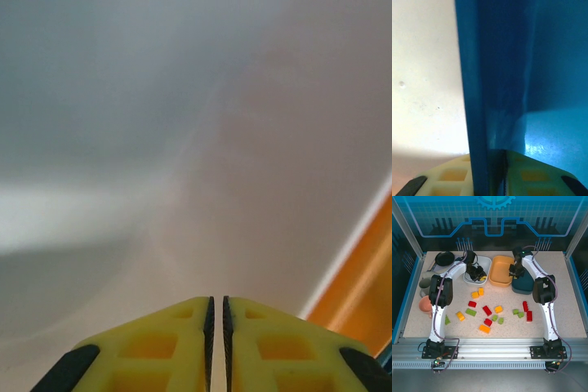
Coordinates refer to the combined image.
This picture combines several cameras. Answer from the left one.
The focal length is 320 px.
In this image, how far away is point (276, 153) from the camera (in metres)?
0.147

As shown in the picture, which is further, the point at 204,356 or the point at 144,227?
the point at 144,227

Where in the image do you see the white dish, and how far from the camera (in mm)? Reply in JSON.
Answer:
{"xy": [117, 163], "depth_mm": 105}

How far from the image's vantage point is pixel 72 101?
0.293ft

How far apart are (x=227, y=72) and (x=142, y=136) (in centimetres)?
3.7

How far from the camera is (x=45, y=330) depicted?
0.400 ft

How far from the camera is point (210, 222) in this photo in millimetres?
142

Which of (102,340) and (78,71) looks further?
(78,71)

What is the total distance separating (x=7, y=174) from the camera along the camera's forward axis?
8.9cm

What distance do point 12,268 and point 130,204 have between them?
0.041 metres

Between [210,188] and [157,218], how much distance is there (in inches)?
1.02

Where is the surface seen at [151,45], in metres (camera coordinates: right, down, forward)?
(-0.013, -0.044, 0.093)

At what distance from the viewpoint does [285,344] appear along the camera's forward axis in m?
0.068

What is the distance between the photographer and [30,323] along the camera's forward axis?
4.57 inches

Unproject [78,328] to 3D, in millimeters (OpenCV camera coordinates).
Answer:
(-47, 54, 131)

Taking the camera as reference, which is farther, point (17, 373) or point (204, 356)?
point (17, 373)

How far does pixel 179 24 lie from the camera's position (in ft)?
0.309

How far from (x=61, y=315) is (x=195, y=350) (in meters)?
0.081
